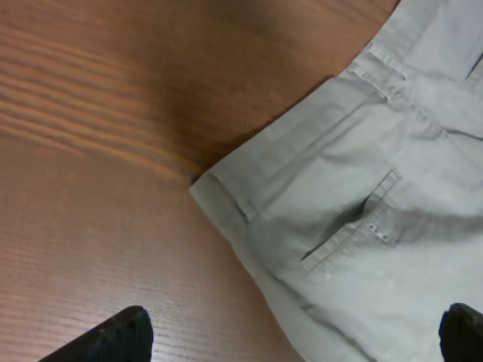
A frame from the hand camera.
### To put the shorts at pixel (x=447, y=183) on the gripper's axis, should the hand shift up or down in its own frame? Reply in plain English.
For pointing at the shorts at pixel (x=447, y=183), the required vertical shift in the gripper's frame is down.

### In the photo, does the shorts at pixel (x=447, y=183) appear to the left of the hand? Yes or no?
no

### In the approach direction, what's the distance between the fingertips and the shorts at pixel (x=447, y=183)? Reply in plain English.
The shorts at pixel (x=447, y=183) lies ahead of the gripper tips, along the gripper axis, by 27.7 centimeters.

